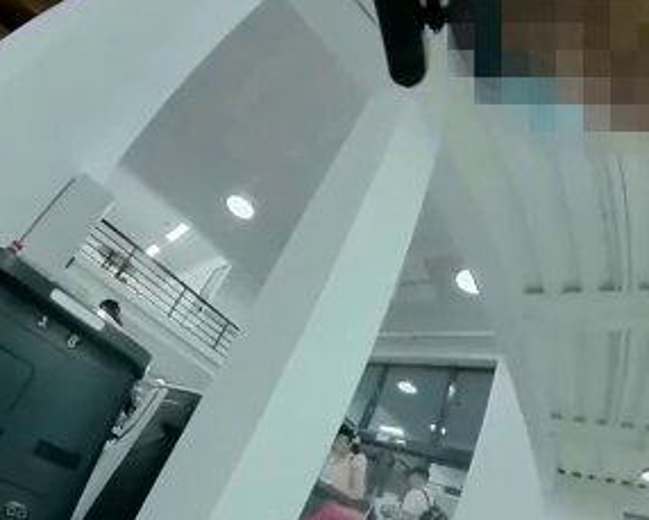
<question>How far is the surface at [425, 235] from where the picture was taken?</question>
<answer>5.18 meters</answer>
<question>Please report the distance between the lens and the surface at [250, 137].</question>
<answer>4.47 meters</answer>
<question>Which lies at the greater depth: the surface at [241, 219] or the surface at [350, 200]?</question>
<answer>The surface at [241, 219]</answer>
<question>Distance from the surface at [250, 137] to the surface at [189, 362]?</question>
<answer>3.67 meters</answer>
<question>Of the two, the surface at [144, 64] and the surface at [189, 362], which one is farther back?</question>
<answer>The surface at [189, 362]</answer>
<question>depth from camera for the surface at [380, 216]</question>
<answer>0.93 meters</answer>
